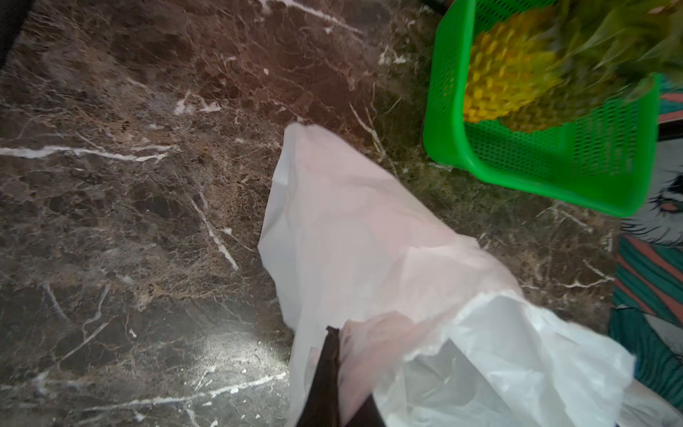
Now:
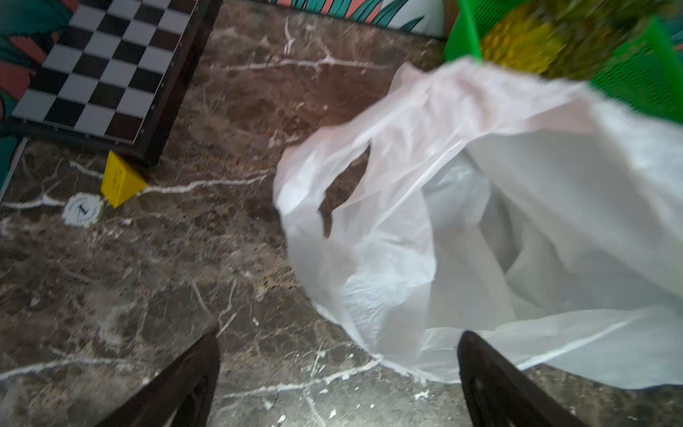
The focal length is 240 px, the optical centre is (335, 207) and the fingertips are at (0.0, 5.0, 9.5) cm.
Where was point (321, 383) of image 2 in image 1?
[206, 397]
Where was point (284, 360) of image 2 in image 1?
[165, 375]
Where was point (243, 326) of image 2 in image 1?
[116, 338]
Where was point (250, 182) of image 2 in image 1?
[142, 159]
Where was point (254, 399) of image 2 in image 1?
[123, 412]
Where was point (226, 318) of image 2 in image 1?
[93, 328]
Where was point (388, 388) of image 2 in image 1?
[277, 401]
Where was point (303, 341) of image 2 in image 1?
[190, 355]
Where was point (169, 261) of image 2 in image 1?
[7, 253]
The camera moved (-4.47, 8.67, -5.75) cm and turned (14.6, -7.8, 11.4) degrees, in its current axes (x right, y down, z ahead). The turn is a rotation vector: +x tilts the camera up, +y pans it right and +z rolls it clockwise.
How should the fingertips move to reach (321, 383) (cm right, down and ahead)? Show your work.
Same point in image 1: (206, 397)
Lens distortion: small
Corrected for the turn = (206, 397) rotated by (-14.6, 7.8, -11.4) degrees = (269, 534)
Disparity in y = 534 − 383 = 151 px
Pixels from centre = 534 − 207 = 327 px
Depth = (focal length × move down − pixels from centre × move ahead) / disparity = (240 × 8.67 − 327 × (-5.75)) / 151 = (2080.8 − (-1880.25)) / 151 = 3961.05 / 151 = 26.2 cm
Right of the camera ≈ -1.5 cm
Down from the camera ≈ 18.1 cm
Offset = (right, down, depth) − fingertips = (-1.5, 18.1, 26.2) − (0.0, 5.0, 9.5) = (-1.5, 13.1, 16.7) cm
Between the fingers? no
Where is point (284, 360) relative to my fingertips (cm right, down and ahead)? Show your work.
Same point in image 1: (165, 375)
Lens distortion: small
Corrected for the turn = (165, 375) rotated by (-14.6, 7.8, -11.4) degrees = (221, 503)
Disparity in y = 503 − 360 = 143 px
Pixels from centre = 503 − 207 = 296 px
Depth = (focal length × move down − pixels from centre × move ahead) / disparity = (240 × 8.67 − 296 × (-5.75)) / 143 = (2080.8 − (-1702)) / 143 = 3782.8 / 143 = 26.5 cm
Right of the camera ≈ -5.6 cm
Down from the camera ≈ 16.0 cm
Offset = (right, down, depth) − fingertips = (-5.6, 16.0, 26.5) − (0.0, 5.0, 9.5) = (-5.6, 11.0, 17.0) cm
Between the fingers? no
